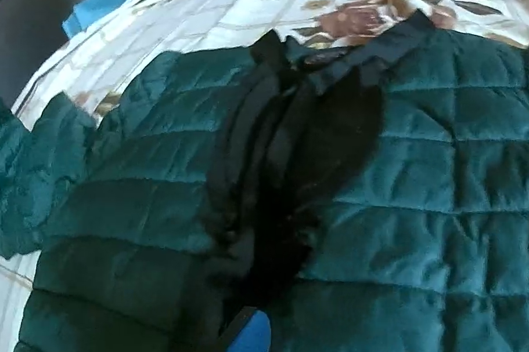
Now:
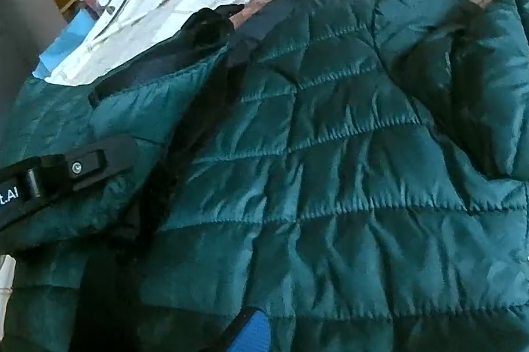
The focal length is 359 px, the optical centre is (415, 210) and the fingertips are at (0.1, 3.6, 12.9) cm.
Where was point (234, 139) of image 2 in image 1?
[388, 183]
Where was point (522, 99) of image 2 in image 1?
out of view
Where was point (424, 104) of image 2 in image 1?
out of view
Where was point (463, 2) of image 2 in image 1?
out of view
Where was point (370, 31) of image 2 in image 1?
[525, 93]
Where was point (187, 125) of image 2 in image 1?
[310, 148]
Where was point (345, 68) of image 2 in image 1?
[511, 130]
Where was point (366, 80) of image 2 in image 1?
out of view
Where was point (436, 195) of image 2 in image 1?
out of view
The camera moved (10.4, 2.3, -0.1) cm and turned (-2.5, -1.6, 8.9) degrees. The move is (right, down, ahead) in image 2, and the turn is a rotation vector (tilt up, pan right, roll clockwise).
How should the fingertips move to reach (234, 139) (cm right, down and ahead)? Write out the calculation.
Match in image 1: (388, 183)
Lens distortion: too large to triangulate
Estimated depth ≈ 20.8 cm
Right of the camera ≈ -11.7 cm
Down from the camera ≈ -4.5 cm
Offset = (right, down, depth) - fingertips = (-11.7, -4.5, 20.8) - (0.1, 3.6, 12.9) = (-11.8, -8.1, 7.9) cm
Is that point where the fingertips would close? no
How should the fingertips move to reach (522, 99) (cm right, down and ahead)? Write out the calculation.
Match in image 1: out of view, so can't triangulate
Estimated depth ≈ 15.5 cm
Right of the camera ≈ 4.9 cm
Down from the camera ≈ -5.1 cm
Offset = (right, down, depth) - fingertips = (4.9, -5.1, 15.5) - (0.1, 3.6, 12.9) = (4.8, -8.7, 2.6) cm
Is that point where the fingertips would close? no
